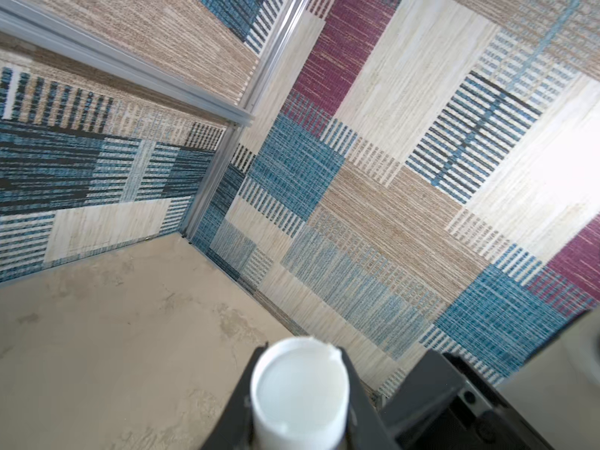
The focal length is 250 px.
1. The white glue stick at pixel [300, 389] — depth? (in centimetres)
6.2cm
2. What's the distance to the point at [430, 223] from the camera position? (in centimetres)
59.6cm
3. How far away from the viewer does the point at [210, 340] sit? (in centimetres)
53.4cm
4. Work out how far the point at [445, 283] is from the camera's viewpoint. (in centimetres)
61.0cm
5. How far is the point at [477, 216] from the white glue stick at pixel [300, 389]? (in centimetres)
64.2cm
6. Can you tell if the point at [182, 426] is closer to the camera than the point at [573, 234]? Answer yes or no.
yes
